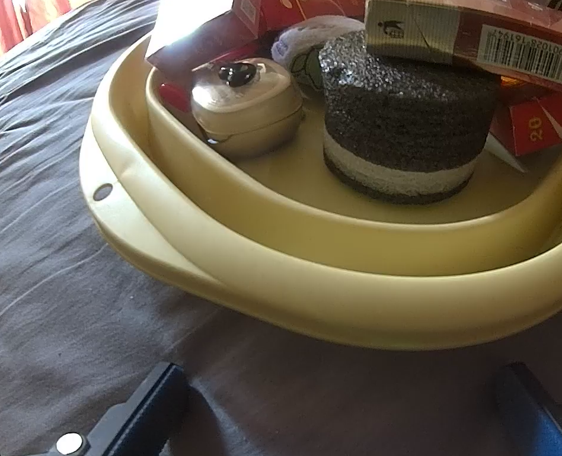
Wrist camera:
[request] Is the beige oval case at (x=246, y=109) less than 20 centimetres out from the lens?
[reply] Yes
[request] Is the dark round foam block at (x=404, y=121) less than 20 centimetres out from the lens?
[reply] Yes
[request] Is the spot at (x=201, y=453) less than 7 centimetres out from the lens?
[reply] No
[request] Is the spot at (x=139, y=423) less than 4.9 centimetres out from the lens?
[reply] No
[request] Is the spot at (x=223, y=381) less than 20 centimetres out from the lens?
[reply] Yes
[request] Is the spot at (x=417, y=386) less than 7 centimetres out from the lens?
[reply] No
